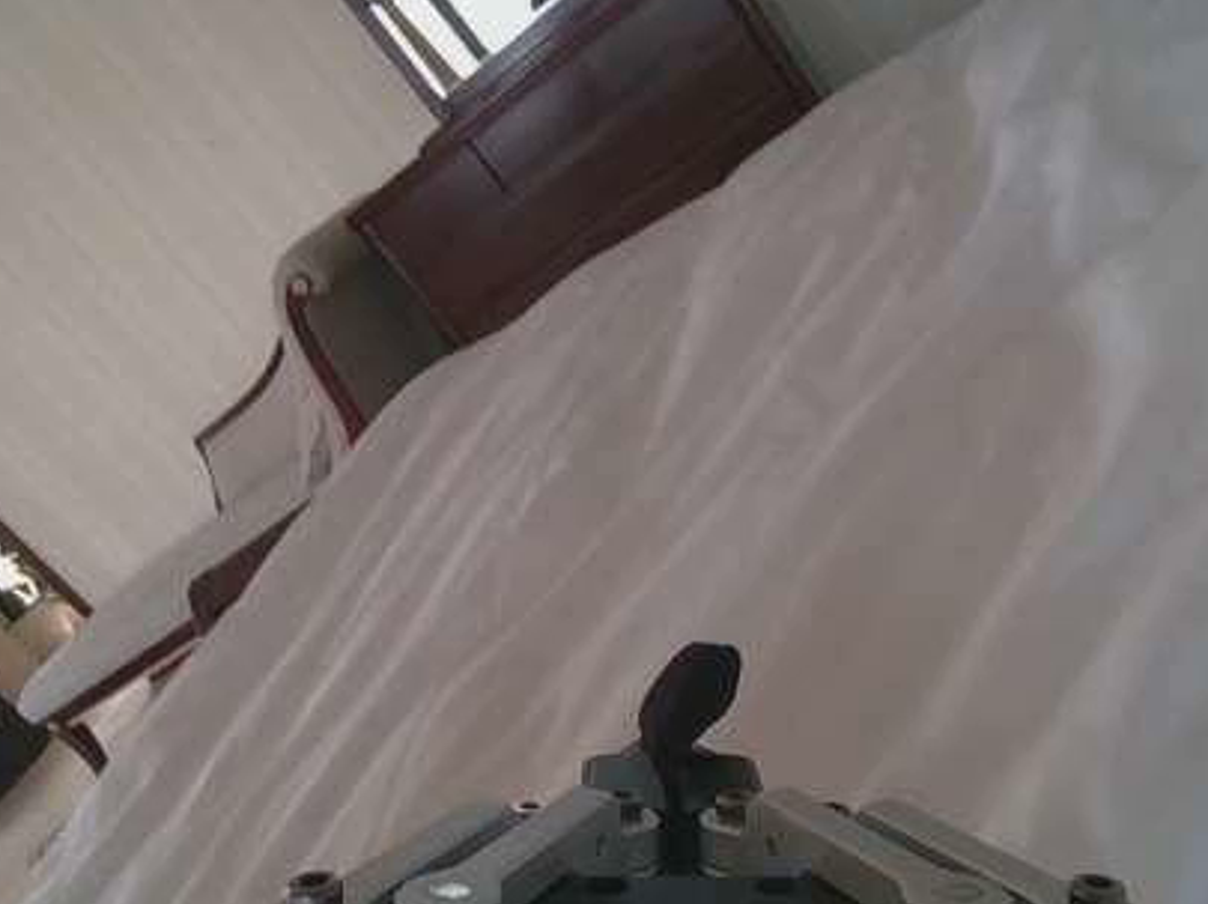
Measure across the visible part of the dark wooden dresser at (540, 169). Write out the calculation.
Physical size: about 112.8 cm
Endpoints: (400, 274), (757, 10)
Size in the image = sqrt((757 - 400)^2 + (274 - 10)^2) = 444 px
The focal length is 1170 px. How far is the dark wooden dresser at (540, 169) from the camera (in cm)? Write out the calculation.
Depth = focal length * physical size / size in the image = 1170 * 112.8 / 444 = 297.2 cm
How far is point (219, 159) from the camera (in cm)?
356.5
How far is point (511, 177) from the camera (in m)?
2.961
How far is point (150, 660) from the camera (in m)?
3.537
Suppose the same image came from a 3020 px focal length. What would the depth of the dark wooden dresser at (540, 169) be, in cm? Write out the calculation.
Depth = focal length * physical size / size in the image = 3020 * 112.8 / 444 = 767.2 cm
